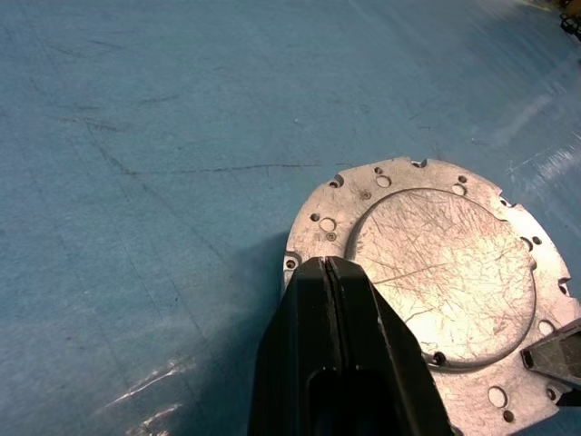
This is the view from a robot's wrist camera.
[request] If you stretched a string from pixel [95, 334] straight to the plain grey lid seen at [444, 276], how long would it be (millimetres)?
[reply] Around 108 millimetres
